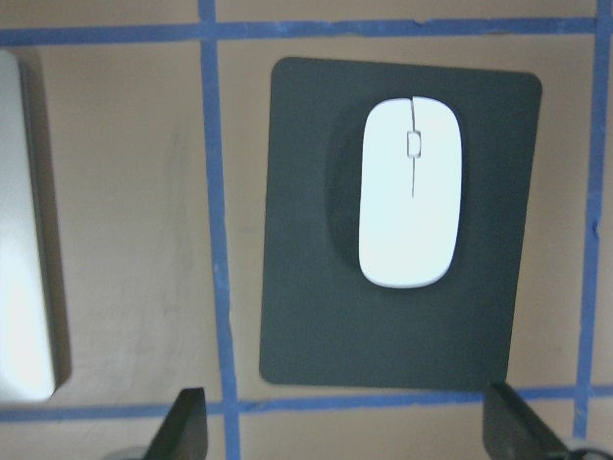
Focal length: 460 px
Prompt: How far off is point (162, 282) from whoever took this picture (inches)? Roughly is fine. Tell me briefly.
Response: From the lens, point (162, 282) is about 13in away.

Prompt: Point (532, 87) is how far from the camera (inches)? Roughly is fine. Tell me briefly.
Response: Point (532, 87) has a depth from the camera of 12in.

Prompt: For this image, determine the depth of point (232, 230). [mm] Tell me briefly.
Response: The estimated depth of point (232, 230) from the camera is 316mm.

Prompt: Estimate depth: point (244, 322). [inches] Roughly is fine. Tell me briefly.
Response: The estimated depth of point (244, 322) from the camera is 13in.

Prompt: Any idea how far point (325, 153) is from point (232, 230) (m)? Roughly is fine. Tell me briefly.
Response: A straight line from point (325, 153) to point (232, 230) would be 0.08m long.

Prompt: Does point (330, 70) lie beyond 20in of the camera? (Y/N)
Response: N

